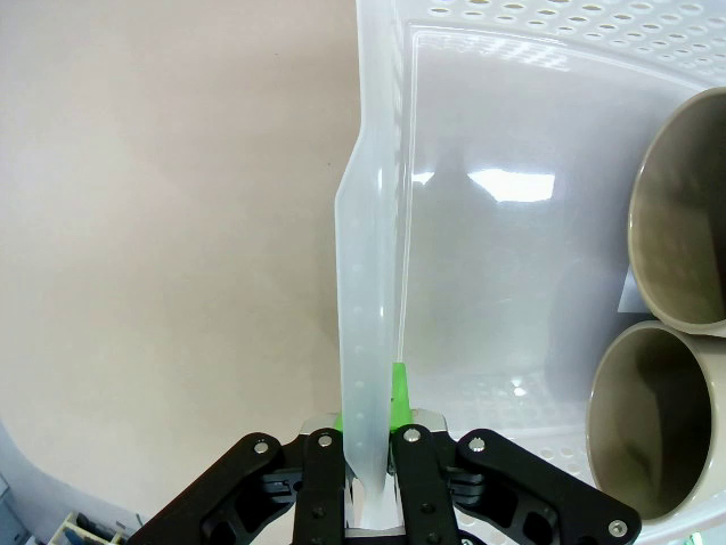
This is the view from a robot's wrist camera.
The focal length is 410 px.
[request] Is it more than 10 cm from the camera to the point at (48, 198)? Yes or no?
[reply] yes
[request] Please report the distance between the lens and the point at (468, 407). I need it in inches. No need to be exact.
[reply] 8 in
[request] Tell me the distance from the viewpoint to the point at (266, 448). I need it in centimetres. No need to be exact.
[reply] 10 cm
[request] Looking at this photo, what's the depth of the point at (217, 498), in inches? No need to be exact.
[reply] 3 in
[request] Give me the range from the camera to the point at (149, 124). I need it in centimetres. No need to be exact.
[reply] 17 cm
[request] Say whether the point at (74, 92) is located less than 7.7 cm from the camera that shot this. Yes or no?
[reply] no
